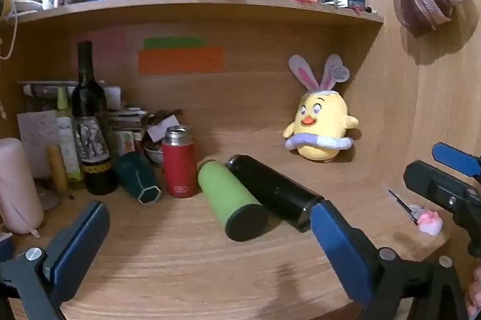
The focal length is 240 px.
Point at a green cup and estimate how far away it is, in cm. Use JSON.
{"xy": [242, 216], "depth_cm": 31.3}
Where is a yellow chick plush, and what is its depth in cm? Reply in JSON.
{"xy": [319, 127], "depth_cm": 53.1}
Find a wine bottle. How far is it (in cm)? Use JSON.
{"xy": [89, 96], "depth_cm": 39.5}
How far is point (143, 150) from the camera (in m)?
0.54
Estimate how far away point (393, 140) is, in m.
0.41
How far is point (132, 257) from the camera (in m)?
0.29
